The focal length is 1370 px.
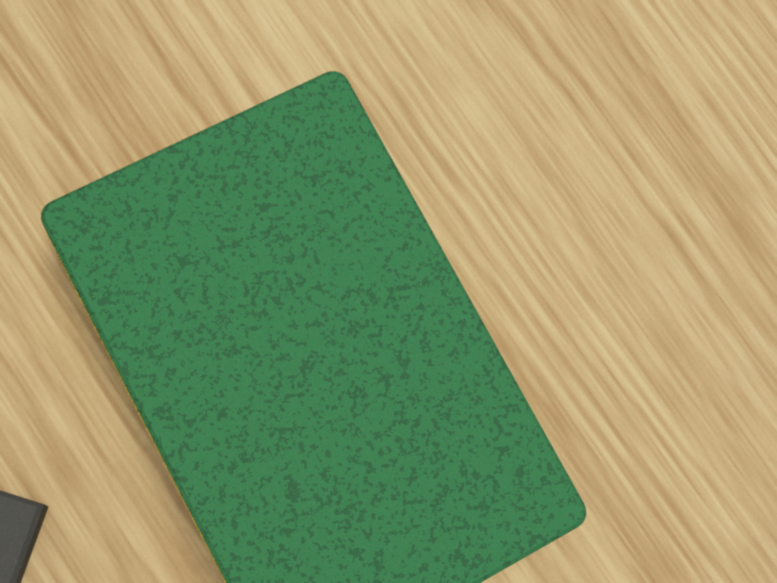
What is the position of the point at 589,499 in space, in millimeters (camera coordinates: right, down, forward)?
(49, 51, 335)

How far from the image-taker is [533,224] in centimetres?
34.9

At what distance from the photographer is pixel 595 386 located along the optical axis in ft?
1.12

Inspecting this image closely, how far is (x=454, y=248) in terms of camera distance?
345mm

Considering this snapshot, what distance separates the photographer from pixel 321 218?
30.0 centimetres

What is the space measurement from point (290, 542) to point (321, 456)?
19mm

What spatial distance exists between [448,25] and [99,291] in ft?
0.40

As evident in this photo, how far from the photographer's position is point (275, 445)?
288 millimetres

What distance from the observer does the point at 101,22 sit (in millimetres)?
347

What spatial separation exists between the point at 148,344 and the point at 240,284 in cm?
2.3

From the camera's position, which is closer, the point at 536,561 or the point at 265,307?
the point at 265,307

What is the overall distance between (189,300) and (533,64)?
12.0 cm

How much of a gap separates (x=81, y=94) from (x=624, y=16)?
143 mm

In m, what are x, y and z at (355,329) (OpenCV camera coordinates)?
(-0.007, 0.008, 0.296)

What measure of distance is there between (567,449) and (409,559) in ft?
0.22

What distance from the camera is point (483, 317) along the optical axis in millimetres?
342

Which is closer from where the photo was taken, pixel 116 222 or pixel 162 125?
pixel 116 222

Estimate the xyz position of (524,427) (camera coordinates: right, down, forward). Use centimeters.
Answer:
(2.9, 2.9, 29.5)

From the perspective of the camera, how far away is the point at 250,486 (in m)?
0.29

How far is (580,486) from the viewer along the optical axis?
1.100ft
